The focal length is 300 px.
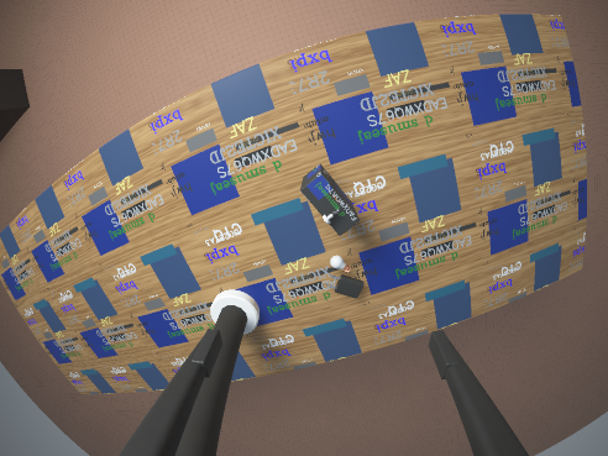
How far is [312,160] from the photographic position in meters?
0.435

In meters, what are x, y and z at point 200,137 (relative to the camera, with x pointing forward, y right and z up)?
(0.429, -0.158, 0.138)

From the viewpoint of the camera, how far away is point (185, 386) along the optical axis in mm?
104

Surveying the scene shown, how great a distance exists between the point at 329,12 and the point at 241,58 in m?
0.430

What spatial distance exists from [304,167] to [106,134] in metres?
1.389

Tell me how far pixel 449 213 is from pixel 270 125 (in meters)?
0.314

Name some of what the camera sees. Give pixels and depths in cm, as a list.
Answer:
- box (329,199): 36.2 cm
- bulb (339,263): 46.9 cm
- plug (347,286): 49.0 cm

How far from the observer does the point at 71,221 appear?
19.11 inches

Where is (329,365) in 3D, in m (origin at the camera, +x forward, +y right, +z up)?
(1.726, 0.149, -0.849)

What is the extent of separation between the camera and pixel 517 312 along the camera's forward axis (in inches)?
61.39

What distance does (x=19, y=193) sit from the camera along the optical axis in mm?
1406

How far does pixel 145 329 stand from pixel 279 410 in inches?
69.33

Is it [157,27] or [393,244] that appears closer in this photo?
[393,244]

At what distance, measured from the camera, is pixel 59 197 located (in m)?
0.468

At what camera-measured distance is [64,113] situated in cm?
123.8

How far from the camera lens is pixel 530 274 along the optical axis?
1.595ft

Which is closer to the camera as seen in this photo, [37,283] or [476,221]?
[476,221]
